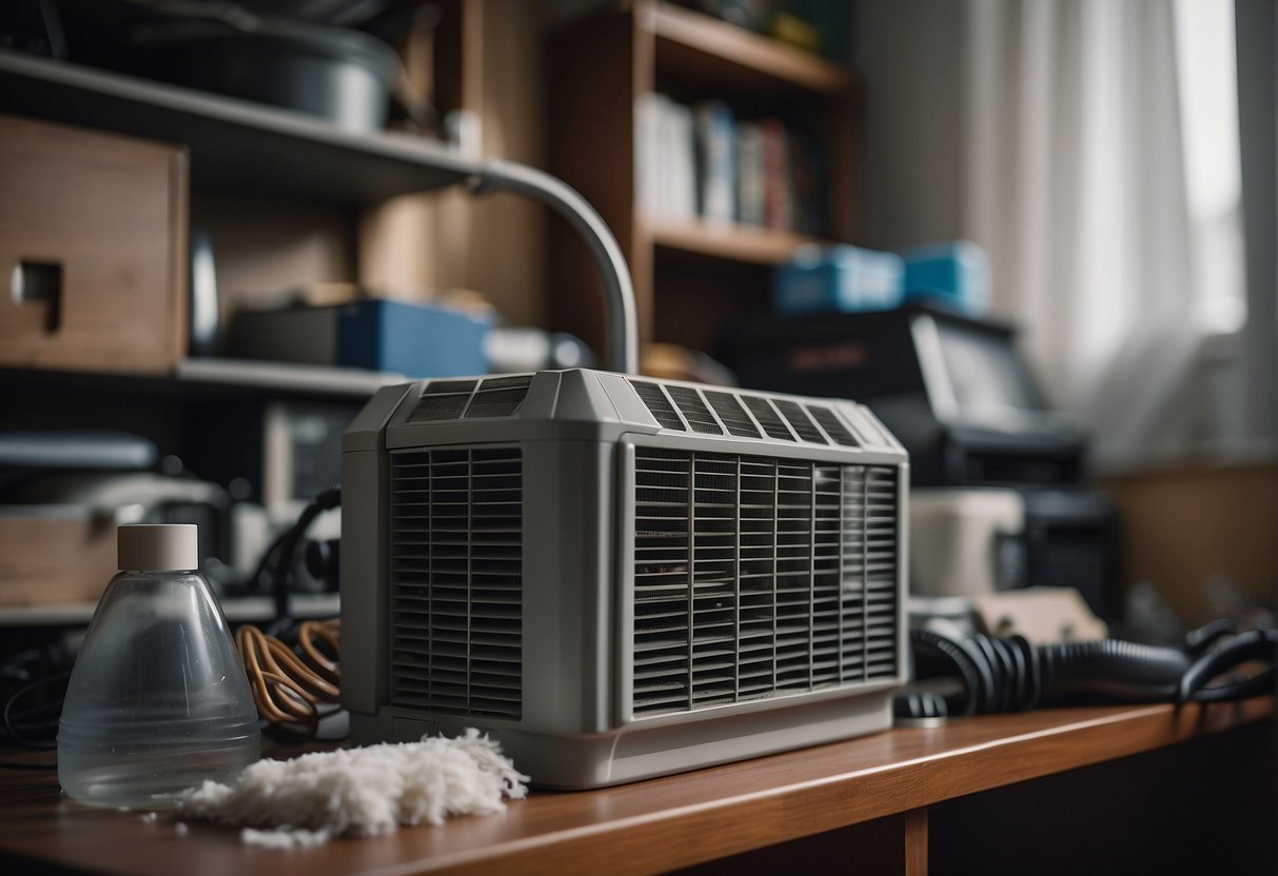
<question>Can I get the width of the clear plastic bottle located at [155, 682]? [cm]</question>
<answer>10.8 cm</answer>
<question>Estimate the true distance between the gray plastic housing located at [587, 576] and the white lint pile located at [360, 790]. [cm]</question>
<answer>18.9 cm</answer>
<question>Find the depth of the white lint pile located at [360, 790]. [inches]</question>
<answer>40.4 in</answer>
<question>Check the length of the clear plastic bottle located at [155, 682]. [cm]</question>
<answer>17.1 cm</answer>
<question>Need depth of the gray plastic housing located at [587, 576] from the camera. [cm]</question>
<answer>111.8 cm</answer>
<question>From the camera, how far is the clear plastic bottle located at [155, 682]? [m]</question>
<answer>1.103 m</answer>
